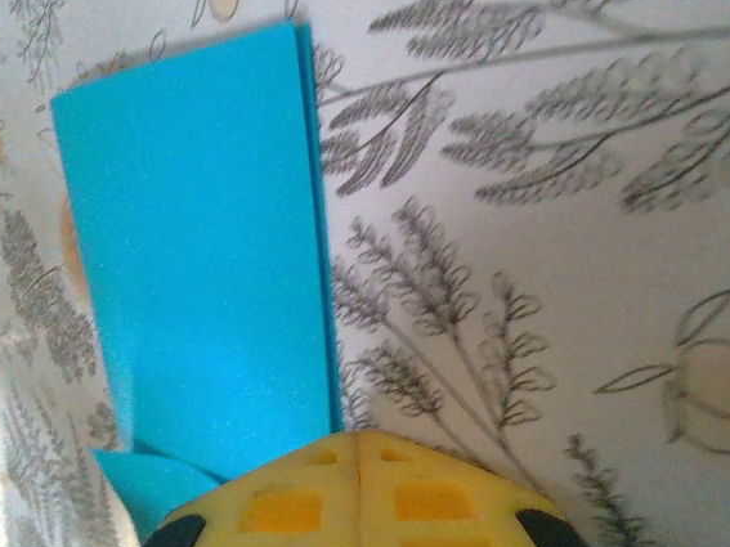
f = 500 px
- i need the depth for the spot at pixel (x=3, y=23)
- 6.3 in
- i need the depth for the spot at pixel (x=252, y=103)
- 3.6 in
- i need the depth for the spot at pixel (x=551, y=448)
- 2.8 in
- i need the depth for the spot at pixel (x=388, y=273)
- 3.2 in
